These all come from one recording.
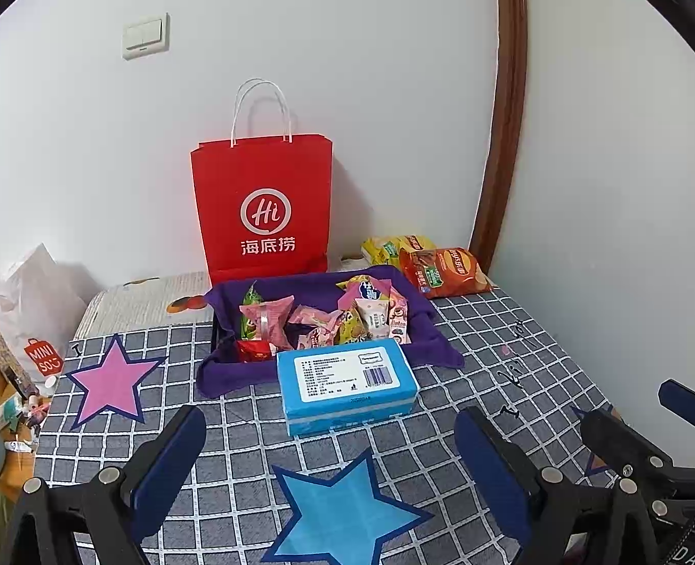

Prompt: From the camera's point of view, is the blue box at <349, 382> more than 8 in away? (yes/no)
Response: yes

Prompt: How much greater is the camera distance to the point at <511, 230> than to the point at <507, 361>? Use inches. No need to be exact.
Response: 12

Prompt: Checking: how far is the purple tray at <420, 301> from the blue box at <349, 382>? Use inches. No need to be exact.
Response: 9

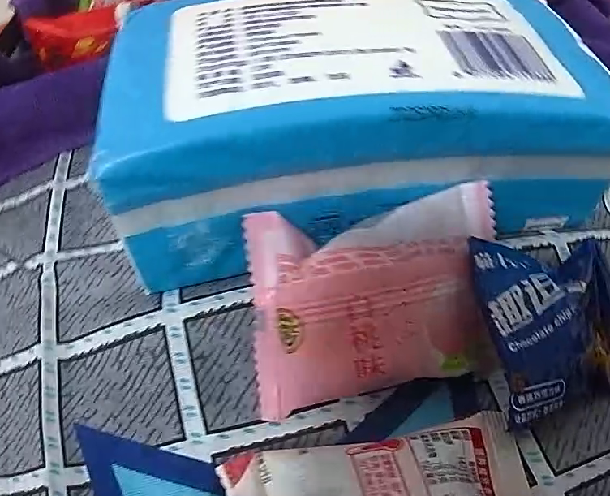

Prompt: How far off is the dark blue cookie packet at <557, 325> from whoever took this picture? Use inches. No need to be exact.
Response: 5

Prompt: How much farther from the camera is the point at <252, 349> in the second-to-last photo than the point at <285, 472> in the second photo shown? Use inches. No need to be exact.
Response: 11

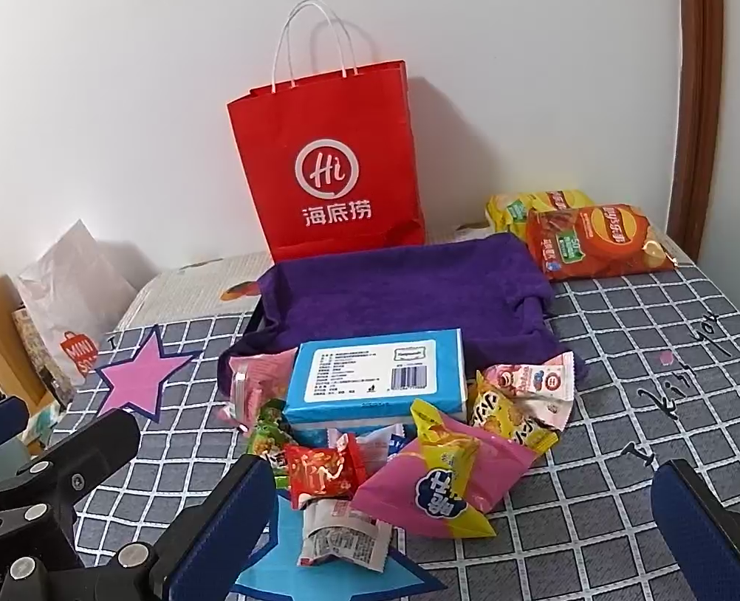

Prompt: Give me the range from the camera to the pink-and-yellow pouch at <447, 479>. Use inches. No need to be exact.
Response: 11

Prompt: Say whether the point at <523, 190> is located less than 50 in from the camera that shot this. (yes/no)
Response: yes

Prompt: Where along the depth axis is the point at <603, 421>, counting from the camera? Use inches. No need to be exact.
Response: 14

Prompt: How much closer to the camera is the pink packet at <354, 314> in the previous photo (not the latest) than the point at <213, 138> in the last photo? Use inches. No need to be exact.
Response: 22

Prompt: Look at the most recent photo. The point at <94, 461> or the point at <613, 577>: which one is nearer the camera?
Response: point at <94, 461>

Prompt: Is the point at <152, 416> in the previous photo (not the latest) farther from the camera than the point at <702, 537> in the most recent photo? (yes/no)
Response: yes

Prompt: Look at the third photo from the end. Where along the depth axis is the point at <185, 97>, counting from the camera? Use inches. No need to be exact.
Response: 18

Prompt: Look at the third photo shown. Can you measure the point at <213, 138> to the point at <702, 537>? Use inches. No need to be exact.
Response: 30

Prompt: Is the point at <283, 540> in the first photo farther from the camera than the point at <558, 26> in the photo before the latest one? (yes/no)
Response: yes

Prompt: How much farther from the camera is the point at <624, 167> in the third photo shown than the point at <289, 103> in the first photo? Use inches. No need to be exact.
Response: 6

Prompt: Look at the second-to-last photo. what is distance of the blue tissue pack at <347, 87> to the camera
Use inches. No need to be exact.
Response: 5

